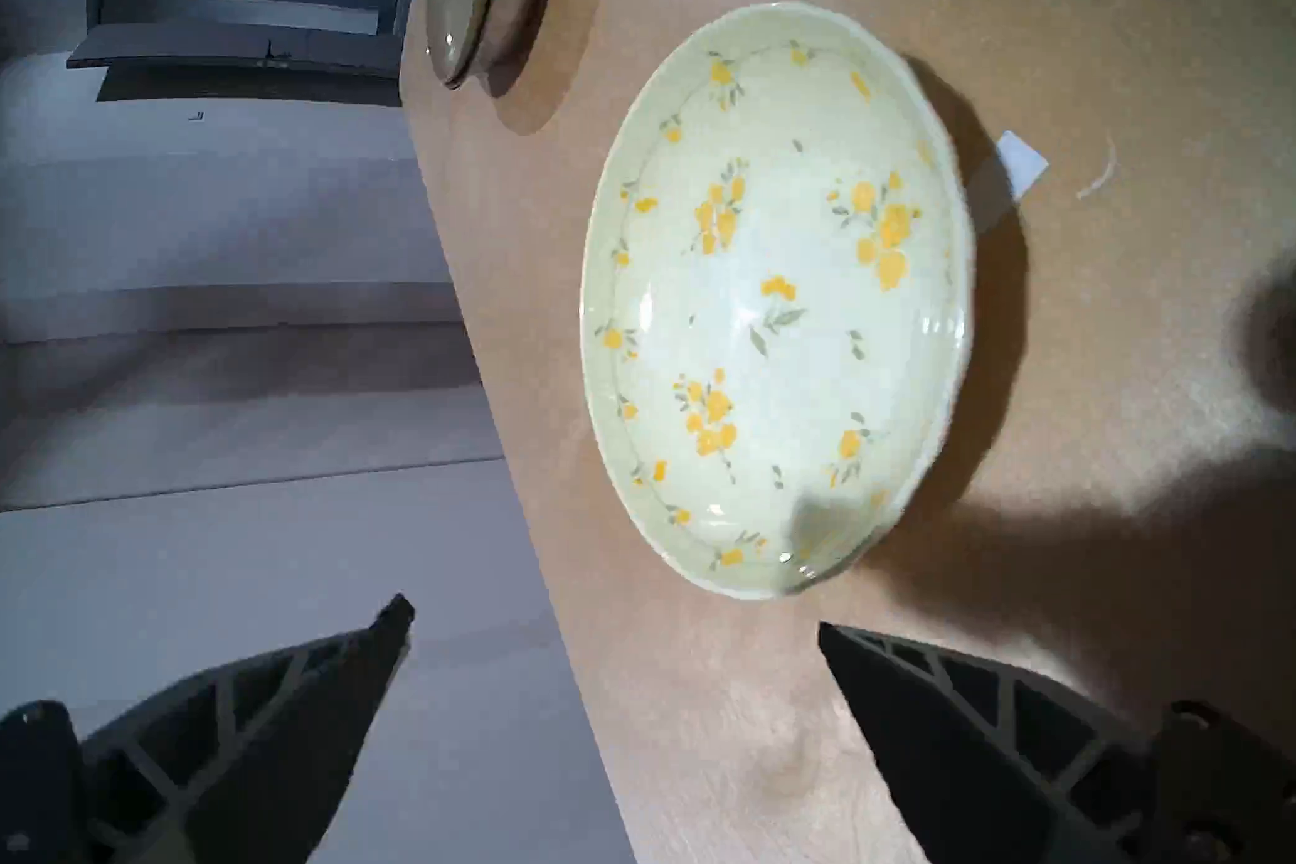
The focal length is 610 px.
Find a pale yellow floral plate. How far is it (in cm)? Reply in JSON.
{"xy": [781, 241], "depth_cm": 20.0}
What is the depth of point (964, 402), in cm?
15.7
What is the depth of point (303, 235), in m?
2.026
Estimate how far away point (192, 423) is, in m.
1.662
